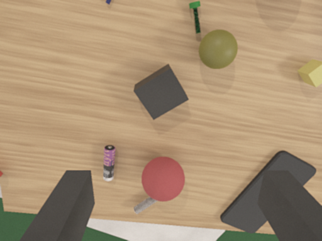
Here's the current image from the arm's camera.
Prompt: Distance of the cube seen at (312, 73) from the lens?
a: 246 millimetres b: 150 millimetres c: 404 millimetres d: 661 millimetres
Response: a: 246 millimetres

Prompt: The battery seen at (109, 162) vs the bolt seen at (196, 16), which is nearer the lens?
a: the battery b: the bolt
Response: b: the bolt

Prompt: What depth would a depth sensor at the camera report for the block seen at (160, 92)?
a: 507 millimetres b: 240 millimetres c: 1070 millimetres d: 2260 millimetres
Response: b: 240 millimetres

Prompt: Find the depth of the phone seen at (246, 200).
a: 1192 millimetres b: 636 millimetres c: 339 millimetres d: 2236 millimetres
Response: c: 339 millimetres

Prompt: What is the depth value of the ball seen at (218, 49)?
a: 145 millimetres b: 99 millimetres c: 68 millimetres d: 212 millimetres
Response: d: 212 millimetres

